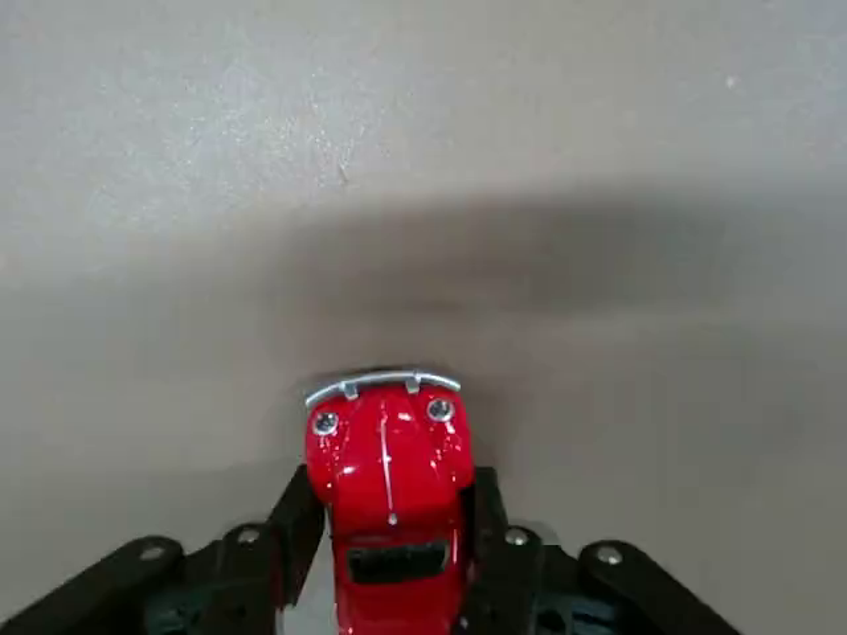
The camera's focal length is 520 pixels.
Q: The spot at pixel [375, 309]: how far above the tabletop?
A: Its height is 0.0 inches.
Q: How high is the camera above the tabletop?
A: It's 5.6 inches up.
